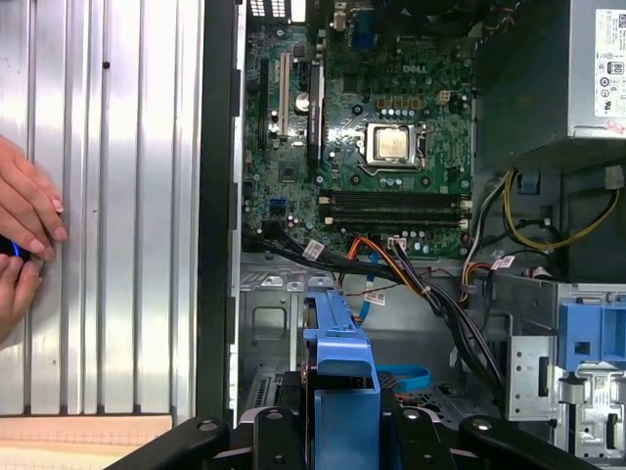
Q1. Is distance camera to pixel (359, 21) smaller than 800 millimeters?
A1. yep

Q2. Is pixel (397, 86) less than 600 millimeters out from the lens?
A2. yep

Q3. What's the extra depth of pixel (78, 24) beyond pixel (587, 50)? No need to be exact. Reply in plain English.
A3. 147 millimeters.

